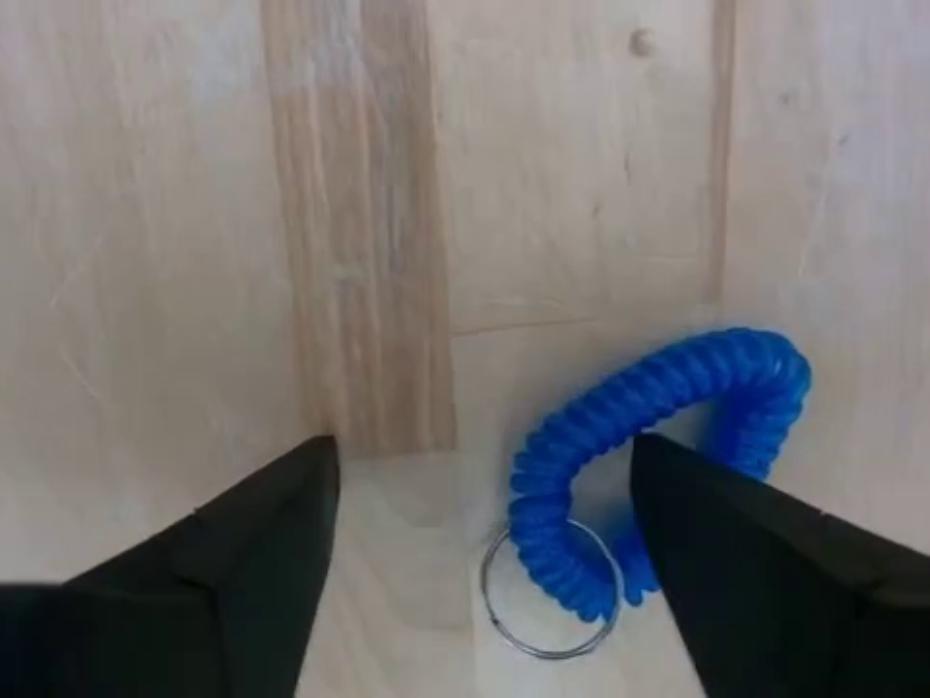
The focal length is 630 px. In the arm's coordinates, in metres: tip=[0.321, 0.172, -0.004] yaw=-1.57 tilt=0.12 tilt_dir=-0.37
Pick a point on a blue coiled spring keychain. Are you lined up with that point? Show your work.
Blue coiled spring keychain: at (632, 400)
Where the gripper would land: (479, 459)
Offset right in the picture ≈ 0.022 m
Offset up in the picture ≈ 0.014 m
Picture right, in the arm's axes = (cos(yaw), sin(yaw)) = (cos(-1.57), sin(-1.57)) = (0.001, -1.000)
Picture up, in the arm's axes = (-sin(yaw), cos(yaw)) = (1.000, 0.001)
Move = offset right · picture right + offset up · picture up = 0.022 · (0.001, -1.000) + 0.014 · (1.000, 0.001) = (0.014, -0.022) m
New position = tip + move = (0.321, 0.172) + (0.014, -0.022) = (0.335, 0.150) m
Length of the move = √(0.014² + (-0.022)²) = 0.026 m
Lined up (within 0.02 m)? 0.026 ≥ 0.02, so no
